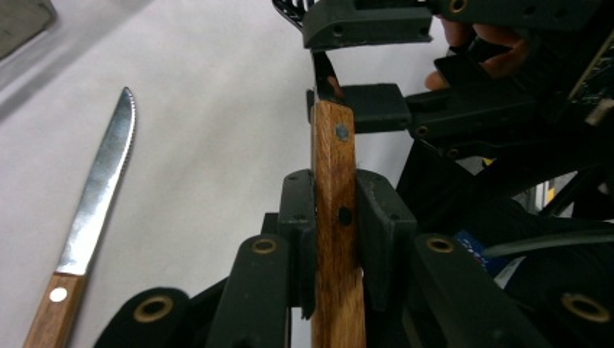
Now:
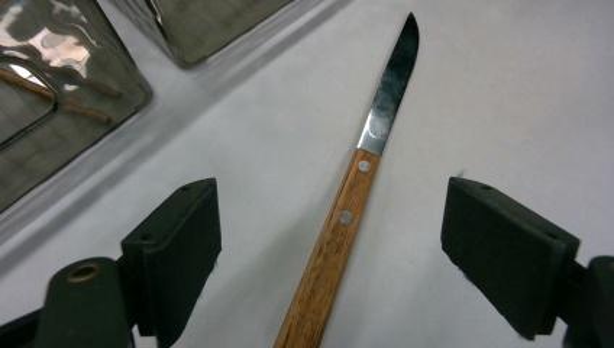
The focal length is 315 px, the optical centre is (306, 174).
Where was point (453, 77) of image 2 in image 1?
[174, 156]
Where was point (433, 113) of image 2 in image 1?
[151, 203]
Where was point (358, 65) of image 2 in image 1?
[60, 163]
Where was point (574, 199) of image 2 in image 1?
hidden
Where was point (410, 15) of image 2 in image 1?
[124, 90]
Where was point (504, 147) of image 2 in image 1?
[224, 222]
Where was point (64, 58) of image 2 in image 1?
out of view
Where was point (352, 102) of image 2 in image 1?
[54, 210]
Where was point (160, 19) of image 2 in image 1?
out of view
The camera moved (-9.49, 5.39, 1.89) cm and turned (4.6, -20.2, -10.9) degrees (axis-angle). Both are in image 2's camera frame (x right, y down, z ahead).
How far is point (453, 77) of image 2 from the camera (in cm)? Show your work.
Match in image 1: (174, 156)
Lens distortion: small
Without the rotation = (174, 156) rotated by (-4.6, 20.2, 10.9) degrees = (295, 169)
Disparity in x = 295 − 453 = -158 px
Pixels from centre = 295 − 306 = -11 px
Depth = (focal length × move right − pixels from centre × move ahead) ÷ disparity = (315 × (-9.49) − (-11) × 1.89) ÷ (-158) = (-2989.35 − (-20.79)) ÷ (-158) = -2968.56 ÷ (-158) = 18.8 cm
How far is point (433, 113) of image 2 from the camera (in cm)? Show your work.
Match in image 1: (151, 203)
Lens distortion: small
Without the rotation = (151, 203) rotated by (-4.6, 20.2, 10.9) degrees = (267, 207)
Disparity in x = 267 − 433 = -166 px
Pixels from centre = 267 − 306 = -39 px
Depth = (focal length × move right − pixels from centre × move ahead) ÷ disparity = (315 × (-9.49) − (-39) × 1.89) ÷ (-166) = (-2989.35 − (-73.71)) ÷ (-166) = -2915.64 ÷ (-166) = 17.6 cm
